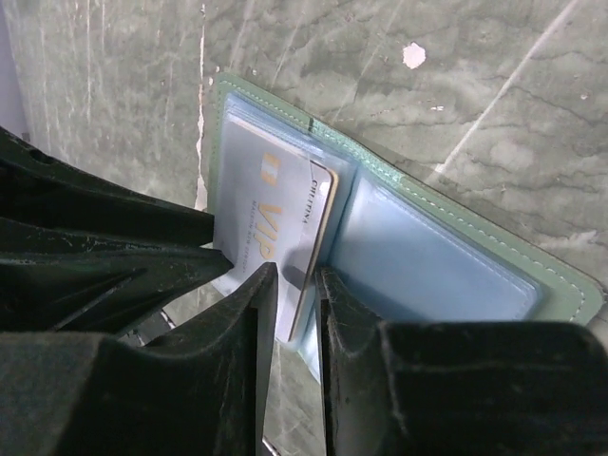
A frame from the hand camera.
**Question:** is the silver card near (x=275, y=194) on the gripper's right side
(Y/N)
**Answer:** N.

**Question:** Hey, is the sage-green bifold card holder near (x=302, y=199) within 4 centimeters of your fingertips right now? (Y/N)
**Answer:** Y.

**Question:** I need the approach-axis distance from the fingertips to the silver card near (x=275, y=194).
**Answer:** Approximately 2 centimeters.

